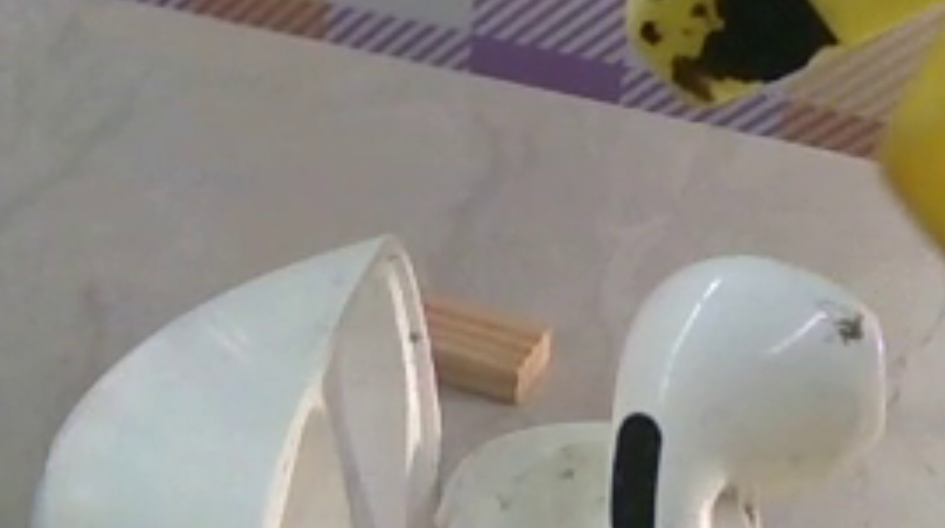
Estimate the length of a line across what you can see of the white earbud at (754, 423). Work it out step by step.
True span ≈ 1.6 cm
Endpoints: (617, 423), (880, 423)
Apparent span = 880 - 617 = 263 px
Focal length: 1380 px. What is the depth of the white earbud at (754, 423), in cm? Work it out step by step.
Distance from the camera = focal length · true span / apparent span = 1380 · 1.6 / 263 = 8.4 cm
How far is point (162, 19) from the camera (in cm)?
70.0
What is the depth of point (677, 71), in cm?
16.5
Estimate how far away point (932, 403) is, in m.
0.488
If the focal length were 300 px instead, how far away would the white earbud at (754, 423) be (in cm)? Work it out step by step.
Distance from the camera = focal length · true span / apparent span = 300 · 1.6 / 263 = 1.8 cm
